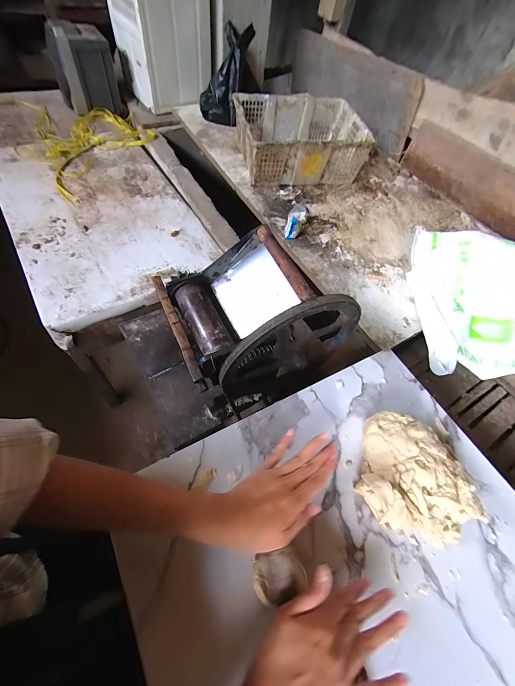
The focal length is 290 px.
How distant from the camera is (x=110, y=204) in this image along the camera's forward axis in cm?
100.3

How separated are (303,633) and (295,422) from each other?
222 millimetres

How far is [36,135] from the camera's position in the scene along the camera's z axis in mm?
1145

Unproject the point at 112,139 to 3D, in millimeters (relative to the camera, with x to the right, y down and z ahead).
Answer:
(-600, -843, 1201)

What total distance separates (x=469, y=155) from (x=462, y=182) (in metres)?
0.099

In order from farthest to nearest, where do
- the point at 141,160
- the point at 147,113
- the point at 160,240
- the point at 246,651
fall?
the point at 147,113 → the point at 141,160 → the point at 160,240 → the point at 246,651

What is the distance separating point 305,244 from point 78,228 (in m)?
0.737

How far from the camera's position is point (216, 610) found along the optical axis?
1.012 feet

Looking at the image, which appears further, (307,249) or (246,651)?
(307,249)

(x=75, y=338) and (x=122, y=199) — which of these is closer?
(x=75, y=338)

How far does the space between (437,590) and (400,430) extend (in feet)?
0.591

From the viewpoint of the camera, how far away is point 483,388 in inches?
37.24

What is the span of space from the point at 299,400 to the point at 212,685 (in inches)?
12.40

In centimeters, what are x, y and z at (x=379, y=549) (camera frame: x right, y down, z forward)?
(14.9, 25.2, 35.4)

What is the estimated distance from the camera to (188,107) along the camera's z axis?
1.313 m

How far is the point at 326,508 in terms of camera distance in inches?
14.64

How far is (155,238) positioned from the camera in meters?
0.947

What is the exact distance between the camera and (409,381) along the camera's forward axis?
489mm

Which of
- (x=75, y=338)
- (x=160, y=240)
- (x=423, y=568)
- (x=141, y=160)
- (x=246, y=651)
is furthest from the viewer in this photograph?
(x=141, y=160)

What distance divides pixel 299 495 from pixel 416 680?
0.214 metres

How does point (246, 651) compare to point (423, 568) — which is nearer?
point (246, 651)

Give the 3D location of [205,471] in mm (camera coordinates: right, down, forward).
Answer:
(-68, 169, 381)

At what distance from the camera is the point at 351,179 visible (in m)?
1.178
